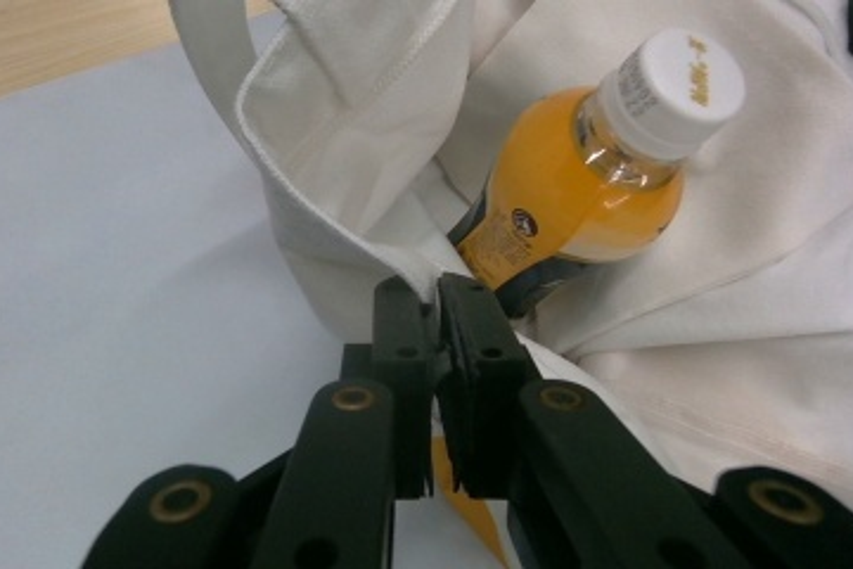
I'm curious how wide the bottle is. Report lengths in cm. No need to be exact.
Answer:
5
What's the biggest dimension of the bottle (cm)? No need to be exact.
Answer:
12
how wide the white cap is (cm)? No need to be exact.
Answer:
3
